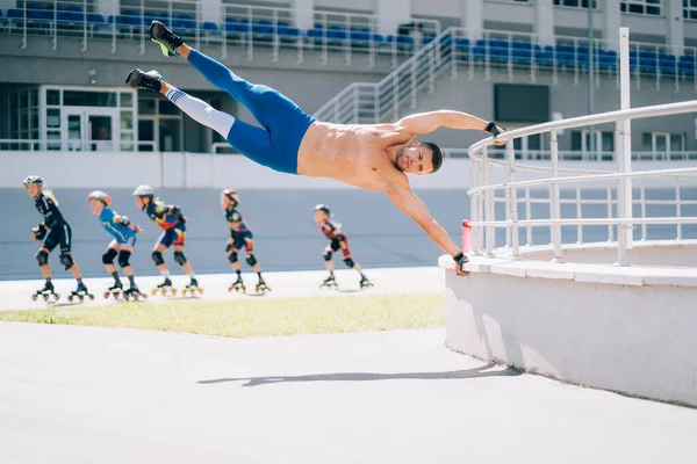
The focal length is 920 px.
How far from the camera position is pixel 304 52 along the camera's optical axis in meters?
35.5

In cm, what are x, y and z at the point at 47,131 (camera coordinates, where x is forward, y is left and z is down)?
(3303, 1085, -362)

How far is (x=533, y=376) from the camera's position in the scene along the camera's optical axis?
21.8 feet

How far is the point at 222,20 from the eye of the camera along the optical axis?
3525cm

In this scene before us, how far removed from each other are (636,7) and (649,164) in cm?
1272

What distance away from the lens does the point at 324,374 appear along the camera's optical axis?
689 cm

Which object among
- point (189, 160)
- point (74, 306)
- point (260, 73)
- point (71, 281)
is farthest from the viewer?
point (260, 73)

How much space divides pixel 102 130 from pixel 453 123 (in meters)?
28.9

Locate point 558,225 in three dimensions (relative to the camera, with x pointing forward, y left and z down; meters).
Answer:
(6.65, -1.52, -0.05)

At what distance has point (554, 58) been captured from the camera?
38906 millimetres

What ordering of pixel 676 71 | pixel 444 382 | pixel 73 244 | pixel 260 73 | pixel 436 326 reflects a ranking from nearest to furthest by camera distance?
1. pixel 444 382
2. pixel 436 326
3. pixel 73 244
4. pixel 260 73
5. pixel 676 71

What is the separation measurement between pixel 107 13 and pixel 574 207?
1792 cm

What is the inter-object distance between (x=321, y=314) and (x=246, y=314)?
0.92 meters

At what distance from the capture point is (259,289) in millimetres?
15641

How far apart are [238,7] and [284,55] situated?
295 cm

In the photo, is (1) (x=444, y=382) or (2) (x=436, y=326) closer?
(1) (x=444, y=382)

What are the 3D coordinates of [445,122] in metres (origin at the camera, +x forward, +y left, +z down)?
(7.21, -0.76, -0.86)

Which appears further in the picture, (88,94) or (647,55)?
(647,55)

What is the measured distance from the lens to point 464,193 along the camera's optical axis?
31938mm

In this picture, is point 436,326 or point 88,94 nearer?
point 436,326

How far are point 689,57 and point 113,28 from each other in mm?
26395

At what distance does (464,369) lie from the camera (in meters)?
7.11

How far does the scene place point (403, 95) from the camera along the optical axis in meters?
36.2
